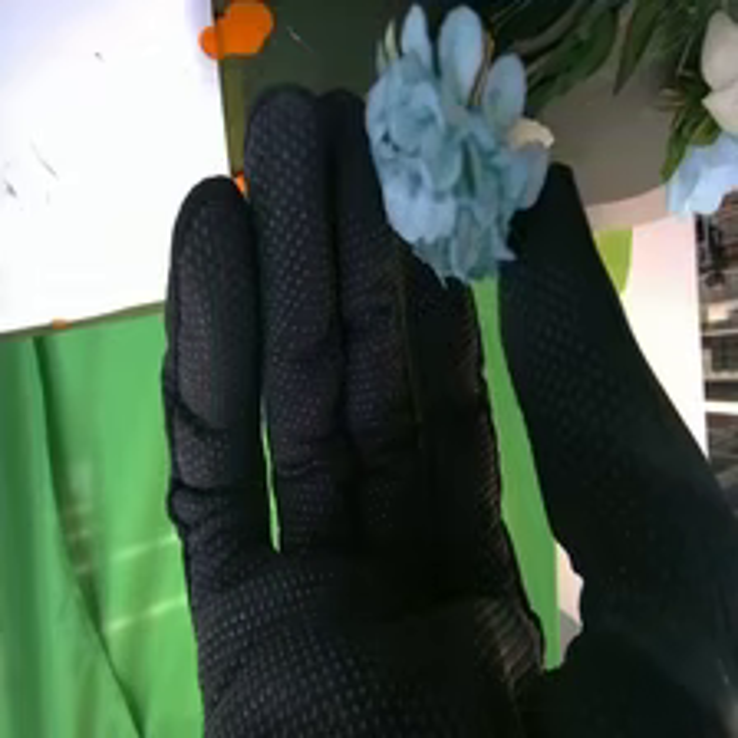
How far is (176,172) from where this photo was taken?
0.16 meters

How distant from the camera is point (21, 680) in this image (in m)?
1.05

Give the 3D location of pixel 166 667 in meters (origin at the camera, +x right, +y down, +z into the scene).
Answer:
(-0.659, 0.541, 1.179)

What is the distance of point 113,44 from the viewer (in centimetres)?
10.1

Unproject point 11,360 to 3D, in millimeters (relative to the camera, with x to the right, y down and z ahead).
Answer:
(-1037, -9, 1061)

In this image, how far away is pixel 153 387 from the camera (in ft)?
3.84

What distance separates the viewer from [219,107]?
13.2cm

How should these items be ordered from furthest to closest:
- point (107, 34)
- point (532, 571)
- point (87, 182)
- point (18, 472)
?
point (532, 571) → point (18, 472) → point (87, 182) → point (107, 34)

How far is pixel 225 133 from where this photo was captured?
0.15 m

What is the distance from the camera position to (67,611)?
3.582 feet

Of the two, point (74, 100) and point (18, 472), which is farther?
point (18, 472)

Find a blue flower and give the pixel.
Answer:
(456, 140)

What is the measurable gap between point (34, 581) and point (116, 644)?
24.0 cm

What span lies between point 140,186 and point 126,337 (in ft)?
3.89

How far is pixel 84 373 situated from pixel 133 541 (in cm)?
32.4

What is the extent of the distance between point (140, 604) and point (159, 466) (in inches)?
9.78

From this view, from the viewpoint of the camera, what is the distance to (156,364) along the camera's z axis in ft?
3.85

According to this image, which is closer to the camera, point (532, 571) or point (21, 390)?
point (21, 390)
